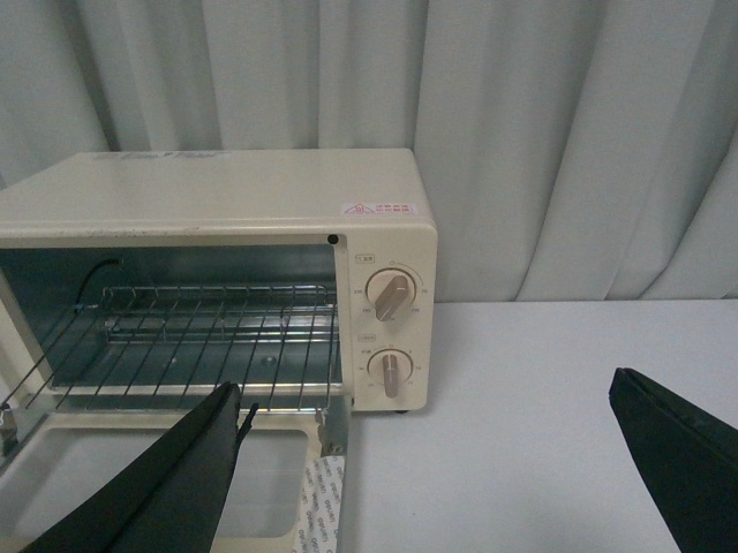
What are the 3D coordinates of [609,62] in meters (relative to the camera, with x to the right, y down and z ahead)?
(0.219, -0.201, 0.416)

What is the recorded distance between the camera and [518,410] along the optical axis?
0.444 metres

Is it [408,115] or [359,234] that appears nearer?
[359,234]

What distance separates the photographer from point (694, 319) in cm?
57.3

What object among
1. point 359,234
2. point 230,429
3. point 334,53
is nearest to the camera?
point 230,429

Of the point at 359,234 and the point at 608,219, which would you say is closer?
the point at 359,234

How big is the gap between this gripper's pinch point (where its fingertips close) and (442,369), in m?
0.405

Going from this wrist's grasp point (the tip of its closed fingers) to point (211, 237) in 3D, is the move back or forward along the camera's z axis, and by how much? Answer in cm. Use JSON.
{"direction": "forward", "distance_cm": 21.0}

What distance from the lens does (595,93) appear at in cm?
43.2

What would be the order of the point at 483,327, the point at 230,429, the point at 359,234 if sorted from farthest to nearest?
the point at 483,327 > the point at 359,234 > the point at 230,429

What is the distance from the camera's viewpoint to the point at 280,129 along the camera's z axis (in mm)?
460

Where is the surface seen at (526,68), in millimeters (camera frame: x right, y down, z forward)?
(152, -207, 441)

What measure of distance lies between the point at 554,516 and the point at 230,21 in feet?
1.616

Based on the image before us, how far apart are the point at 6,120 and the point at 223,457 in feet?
1.733

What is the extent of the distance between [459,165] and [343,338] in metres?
0.242

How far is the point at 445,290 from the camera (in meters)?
0.592

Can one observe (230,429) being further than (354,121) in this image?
No

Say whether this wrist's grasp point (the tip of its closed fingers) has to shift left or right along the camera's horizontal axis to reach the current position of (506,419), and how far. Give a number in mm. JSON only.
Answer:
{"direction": "right", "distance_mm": 122}

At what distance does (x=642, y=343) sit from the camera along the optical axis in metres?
0.534

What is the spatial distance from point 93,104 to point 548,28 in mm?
449

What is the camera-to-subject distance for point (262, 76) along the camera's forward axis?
42.9 centimetres

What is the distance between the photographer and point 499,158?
1.599 feet

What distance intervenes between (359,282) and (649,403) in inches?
10.01

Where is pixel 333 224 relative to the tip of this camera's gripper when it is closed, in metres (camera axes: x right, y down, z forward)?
(-0.032, -0.062, 0.213)

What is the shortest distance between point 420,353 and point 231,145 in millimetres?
285

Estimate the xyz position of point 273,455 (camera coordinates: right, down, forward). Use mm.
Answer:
(-82, 149, 392)

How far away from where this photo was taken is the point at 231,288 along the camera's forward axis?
0.511 m
